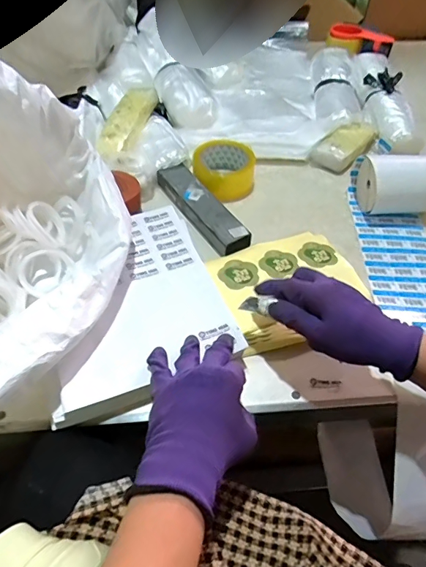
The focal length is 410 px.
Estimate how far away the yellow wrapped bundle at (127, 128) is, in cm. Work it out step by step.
Edges: (148, 88), (105, 160)
Real size ~ 14.6 cm
Size in pixels = sqrt((148 - 105)**2 + (160 - 88)**2) = 84 px
Depth = focal length * real size / size in pixels = 410 * 14.6 / 84 = 71.3 cm
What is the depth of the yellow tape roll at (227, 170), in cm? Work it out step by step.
Edges: (191, 162), (255, 162)
Real size ~ 10.7 cm
Size in pixels = 255 - 191 = 64 px
Depth = focal length * real size / size in pixels = 410 * 10.7 / 64 = 68.5 cm
